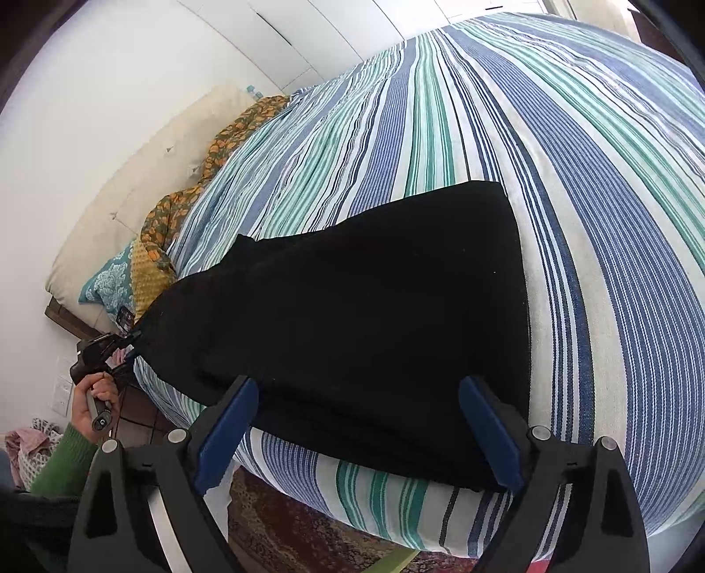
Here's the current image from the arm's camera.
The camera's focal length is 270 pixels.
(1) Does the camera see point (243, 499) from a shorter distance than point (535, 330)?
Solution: No.
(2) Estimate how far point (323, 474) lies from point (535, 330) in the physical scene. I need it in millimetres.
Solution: 138mm
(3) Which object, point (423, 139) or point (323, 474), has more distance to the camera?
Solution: My answer is point (423, 139).
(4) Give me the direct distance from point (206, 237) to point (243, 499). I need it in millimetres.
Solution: roughly 942mm
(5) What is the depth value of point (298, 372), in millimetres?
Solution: Approximately 166mm.
